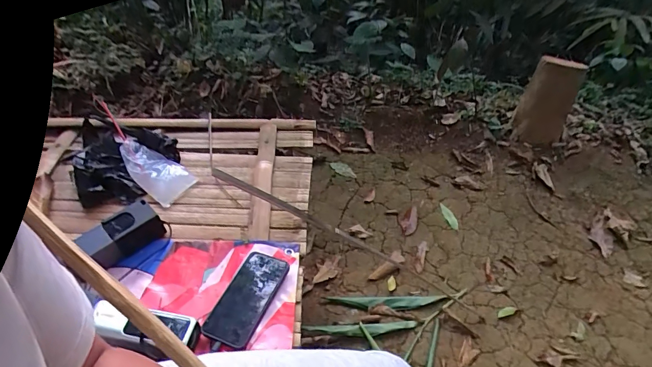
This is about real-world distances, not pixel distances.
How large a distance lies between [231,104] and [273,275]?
1349mm

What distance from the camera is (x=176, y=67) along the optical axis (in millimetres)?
2124

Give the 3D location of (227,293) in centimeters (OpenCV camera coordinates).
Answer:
(-15.6, 17.4, 63.7)

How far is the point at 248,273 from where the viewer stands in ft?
2.21

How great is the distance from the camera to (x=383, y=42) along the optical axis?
2.32 m

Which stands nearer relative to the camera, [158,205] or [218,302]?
[218,302]

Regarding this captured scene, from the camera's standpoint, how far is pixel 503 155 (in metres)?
1.62

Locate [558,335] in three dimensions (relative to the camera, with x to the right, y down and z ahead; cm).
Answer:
(64.2, 42.0, 111.5)

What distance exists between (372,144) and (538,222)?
69.0 cm

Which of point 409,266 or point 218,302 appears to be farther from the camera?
point 409,266

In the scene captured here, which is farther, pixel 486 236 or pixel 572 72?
pixel 572 72

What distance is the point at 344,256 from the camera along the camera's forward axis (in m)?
1.29

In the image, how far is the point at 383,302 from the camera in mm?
1159

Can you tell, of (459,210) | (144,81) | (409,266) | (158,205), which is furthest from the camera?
(144,81)

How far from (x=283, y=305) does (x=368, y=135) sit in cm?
117.6

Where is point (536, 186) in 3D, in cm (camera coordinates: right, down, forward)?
(79.2, 1.3, 152.0)

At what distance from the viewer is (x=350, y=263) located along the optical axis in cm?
126.6

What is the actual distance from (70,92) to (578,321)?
2146 millimetres

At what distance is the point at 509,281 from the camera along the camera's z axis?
123.1 centimetres

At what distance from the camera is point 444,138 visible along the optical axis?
1720mm

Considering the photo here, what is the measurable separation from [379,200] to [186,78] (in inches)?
48.67

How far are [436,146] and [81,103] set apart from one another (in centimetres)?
160.0

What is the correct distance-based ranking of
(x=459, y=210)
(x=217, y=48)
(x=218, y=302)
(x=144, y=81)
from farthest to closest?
(x=217, y=48)
(x=144, y=81)
(x=459, y=210)
(x=218, y=302)
